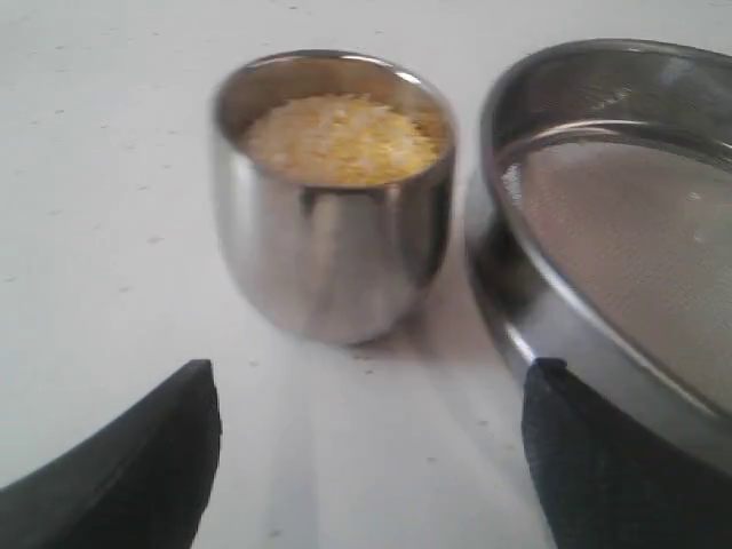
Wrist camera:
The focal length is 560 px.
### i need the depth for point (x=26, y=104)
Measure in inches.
About 11.0 inches.

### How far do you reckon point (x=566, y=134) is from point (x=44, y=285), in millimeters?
About 227 millimeters.

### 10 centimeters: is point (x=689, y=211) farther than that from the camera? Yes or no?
Yes.

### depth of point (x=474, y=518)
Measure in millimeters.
About 162 millimeters.

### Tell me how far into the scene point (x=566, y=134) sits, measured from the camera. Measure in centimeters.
About 26.4 centimeters.

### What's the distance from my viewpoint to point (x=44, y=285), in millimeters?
About 204 millimeters.

